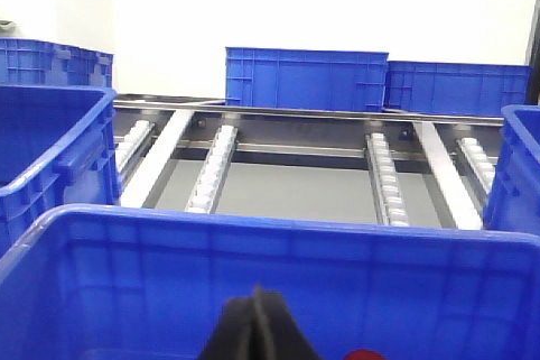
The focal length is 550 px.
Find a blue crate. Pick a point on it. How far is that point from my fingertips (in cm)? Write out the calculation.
Where the fingertips would meet: at (257, 337), depth ≈ 11.7 cm
Blue crate: at (264, 77), depth ≈ 149.7 cm
Ahead = object depth − fingertip depth = 149.7 − 11.7 = 138.0 cm
Right of the fingertips ≈ 5.6 cm
Down from the fingertips ≈ -32.4 cm
Distance = √(ahead² + right² + down²) = √(138.0² + 5.6² + (-32.4)²) = 141.9 cm
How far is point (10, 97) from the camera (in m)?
0.797
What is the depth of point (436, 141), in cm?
104.0
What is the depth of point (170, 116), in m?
1.143
